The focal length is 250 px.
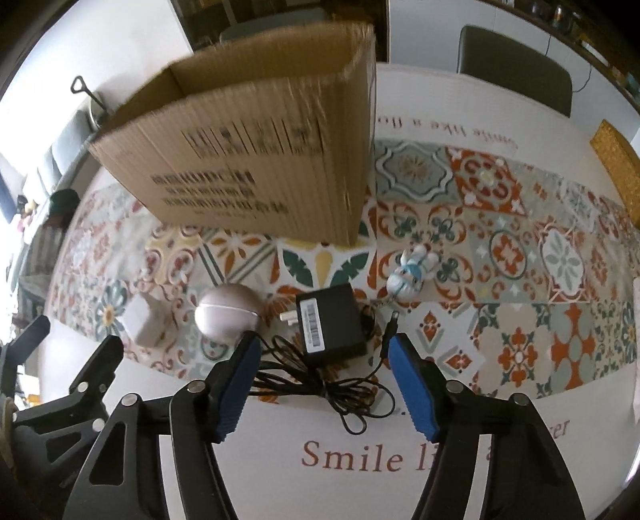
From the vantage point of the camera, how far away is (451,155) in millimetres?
247

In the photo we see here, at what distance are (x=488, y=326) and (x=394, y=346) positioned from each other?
129mm

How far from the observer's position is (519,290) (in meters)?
0.180

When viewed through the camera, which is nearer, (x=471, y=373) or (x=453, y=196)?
(x=471, y=373)

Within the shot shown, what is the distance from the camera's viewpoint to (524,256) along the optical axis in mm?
191

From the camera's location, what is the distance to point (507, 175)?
0.750 feet

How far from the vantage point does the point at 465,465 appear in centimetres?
4.0

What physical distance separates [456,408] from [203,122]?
164mm

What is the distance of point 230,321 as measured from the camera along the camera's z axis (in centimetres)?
17.8

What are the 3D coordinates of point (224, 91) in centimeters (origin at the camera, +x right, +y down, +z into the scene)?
(-4.5, -8.3, 8.1)

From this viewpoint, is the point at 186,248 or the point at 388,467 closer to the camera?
the point at 388,467

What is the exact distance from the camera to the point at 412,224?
0.218m

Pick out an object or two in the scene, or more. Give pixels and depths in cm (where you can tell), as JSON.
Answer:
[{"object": "silver egg", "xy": [228, 316], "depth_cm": 17.9}, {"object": "black power adapter", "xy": [331, 325], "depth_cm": 16.0}, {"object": "small white-and-blue rabbit figurine", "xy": [410, 276], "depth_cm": 17.4}, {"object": "woven basket", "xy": [618, 172]}]

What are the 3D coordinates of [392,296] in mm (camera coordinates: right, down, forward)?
(51, 15, 179)

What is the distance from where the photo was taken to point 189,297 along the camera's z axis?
0.220 m

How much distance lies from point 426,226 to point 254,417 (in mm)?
228

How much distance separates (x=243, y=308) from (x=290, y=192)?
9.3cm
